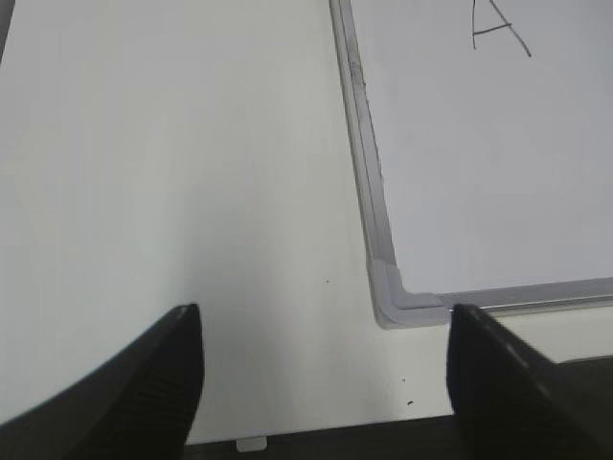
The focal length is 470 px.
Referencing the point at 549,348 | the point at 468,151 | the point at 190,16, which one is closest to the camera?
the point at 549,348

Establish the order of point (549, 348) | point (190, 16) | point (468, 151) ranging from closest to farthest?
point (549, 348), point (468, 151), point (190, 16)

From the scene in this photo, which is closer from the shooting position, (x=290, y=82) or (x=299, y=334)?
(x=299, y=334)

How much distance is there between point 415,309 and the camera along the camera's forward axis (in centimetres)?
32.9

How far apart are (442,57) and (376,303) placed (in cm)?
23.3

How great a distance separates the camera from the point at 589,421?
0.070 meters

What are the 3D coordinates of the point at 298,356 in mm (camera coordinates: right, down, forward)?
(-6, 98, 325)

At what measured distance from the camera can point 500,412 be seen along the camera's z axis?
90 millimetres

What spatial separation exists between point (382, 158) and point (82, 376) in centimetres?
27.4

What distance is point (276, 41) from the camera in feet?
1.481

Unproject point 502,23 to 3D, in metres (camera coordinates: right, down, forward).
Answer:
(0.179, -0.175, 0.435)

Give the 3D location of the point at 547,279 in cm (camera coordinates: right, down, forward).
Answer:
(16.9, 4.6, 33.3)

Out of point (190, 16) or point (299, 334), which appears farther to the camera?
point (190, 16)

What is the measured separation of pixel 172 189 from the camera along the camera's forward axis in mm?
390

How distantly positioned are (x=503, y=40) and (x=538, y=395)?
419 mm

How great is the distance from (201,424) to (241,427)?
27mm

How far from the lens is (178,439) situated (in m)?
0.105

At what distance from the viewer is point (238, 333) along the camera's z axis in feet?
1.098

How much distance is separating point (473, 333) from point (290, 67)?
376mm

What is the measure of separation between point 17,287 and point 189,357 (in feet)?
1.037

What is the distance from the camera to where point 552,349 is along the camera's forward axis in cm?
31.6

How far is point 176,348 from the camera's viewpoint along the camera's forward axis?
0.334 feet
